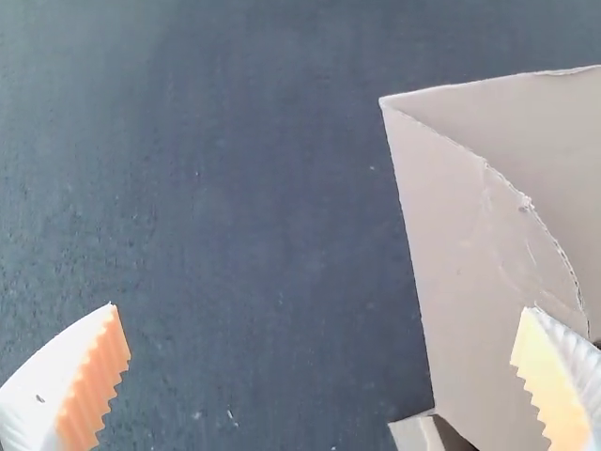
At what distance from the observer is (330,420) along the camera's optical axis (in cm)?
27.7

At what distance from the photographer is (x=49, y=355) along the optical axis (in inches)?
3.99

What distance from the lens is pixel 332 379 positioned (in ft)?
0.94

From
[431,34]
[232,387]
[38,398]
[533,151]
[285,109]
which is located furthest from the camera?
[431,34]

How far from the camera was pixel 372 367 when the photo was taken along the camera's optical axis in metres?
0.29

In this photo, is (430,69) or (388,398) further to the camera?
(430,69)

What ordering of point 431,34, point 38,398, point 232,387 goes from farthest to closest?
point 431,34 > point 232,387 > point 38,398

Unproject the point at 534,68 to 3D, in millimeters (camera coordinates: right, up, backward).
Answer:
(184, 145, -396)

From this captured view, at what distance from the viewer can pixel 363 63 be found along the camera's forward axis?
0.39m

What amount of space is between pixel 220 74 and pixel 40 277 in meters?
0.20

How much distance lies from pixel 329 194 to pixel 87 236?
6.53 inches

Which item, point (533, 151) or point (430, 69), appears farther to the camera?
point (430, 69)

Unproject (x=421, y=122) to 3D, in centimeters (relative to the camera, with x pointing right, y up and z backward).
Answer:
(3.5, 4.1, -18.2)

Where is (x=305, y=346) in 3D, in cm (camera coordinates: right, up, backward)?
(-1.0, -6.4, -29.5)

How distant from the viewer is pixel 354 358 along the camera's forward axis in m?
0.29

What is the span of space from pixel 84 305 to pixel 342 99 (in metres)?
0.23

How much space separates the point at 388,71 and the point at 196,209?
18.1 cm

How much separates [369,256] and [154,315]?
137 mm

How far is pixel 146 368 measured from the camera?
0.28m

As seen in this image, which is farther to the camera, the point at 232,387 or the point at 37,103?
the point at 37,103

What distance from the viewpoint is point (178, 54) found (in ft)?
1.27

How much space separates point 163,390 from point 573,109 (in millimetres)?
261

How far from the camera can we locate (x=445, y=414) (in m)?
0.20
